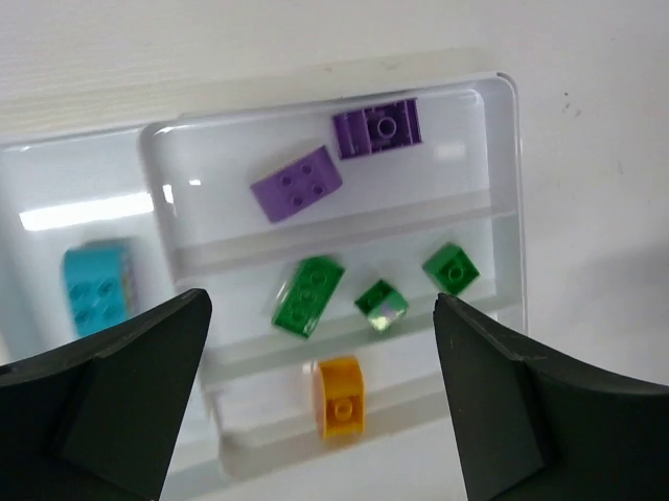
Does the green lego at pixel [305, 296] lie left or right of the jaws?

Left.

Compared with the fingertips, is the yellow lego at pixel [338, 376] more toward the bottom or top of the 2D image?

Bottom.

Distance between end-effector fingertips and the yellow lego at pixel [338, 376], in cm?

17.9 cm.

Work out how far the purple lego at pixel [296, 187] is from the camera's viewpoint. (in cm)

28.6 cm.

